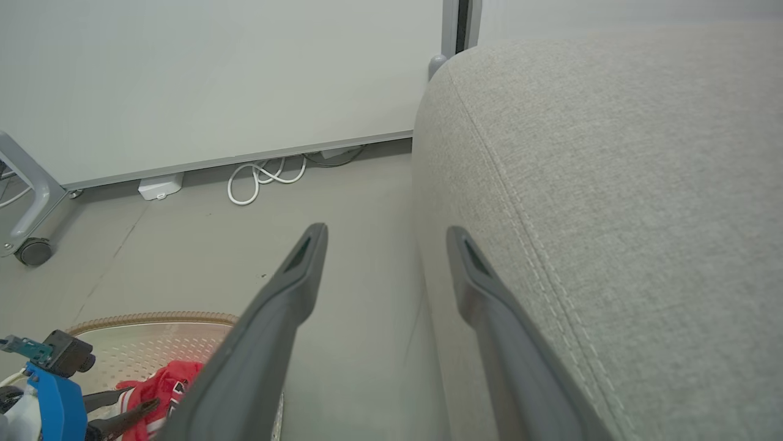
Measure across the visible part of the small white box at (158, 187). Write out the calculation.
True size ≈ 9.9 cm
Edge pixels: (139, 191), (181, 184)
Size in pixels = √((181 - 139)² + (191 - 184)²) = 43 px
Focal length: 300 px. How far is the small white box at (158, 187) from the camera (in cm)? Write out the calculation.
Distance = focal length · true size / size in pixels = 300 · 9.9 / 43 = 69.1 cm
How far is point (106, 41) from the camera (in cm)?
49.5
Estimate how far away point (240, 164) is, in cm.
80.3
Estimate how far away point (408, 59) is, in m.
0.590
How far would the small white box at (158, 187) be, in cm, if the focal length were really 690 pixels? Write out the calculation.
Distance = focal length · true size / size in pixels = 690 · 9.9 / 43 = 158.9 cm
